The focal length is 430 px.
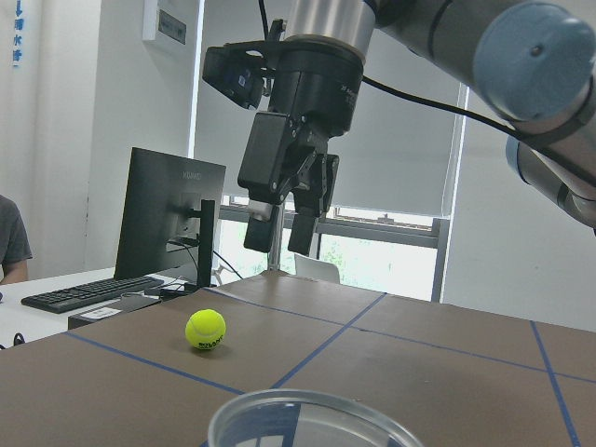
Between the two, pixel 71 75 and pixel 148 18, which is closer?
pixel 71 75

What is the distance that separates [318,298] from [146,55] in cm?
201.5

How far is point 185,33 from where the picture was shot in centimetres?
275.6

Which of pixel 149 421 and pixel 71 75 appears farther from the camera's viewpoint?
pixel 71 75

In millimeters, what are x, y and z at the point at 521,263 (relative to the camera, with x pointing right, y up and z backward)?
(1136, -192, -2193)

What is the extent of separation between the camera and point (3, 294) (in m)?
1.240

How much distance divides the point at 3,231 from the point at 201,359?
134.7 centimetres

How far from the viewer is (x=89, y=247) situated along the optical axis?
227.3 cm

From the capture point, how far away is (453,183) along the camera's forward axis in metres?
2.415

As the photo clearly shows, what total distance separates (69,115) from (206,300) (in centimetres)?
174.1

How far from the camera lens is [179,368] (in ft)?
2.170

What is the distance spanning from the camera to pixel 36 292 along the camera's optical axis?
129.5 centimetres

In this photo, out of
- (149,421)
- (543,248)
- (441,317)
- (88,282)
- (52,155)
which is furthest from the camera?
(52,155)

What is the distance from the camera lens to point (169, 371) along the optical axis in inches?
25.61

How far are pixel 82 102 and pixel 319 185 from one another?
2.219 m

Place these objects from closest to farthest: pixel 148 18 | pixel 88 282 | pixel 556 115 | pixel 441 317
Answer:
1. pixel 556 115
2. pixel 441 317
3. pixel 88 282
4. pixel 148 18

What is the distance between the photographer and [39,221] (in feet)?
7.722

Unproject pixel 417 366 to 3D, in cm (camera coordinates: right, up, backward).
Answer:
(21.2, -25.1, -76.6)

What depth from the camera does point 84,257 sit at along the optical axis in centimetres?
225.8

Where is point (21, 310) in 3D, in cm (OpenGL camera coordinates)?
(-72.3, -22.3, -112.7)

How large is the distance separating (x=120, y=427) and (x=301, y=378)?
0.274 meters

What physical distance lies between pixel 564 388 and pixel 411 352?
10.17 inches

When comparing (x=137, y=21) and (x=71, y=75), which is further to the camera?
(x=137, y=21)
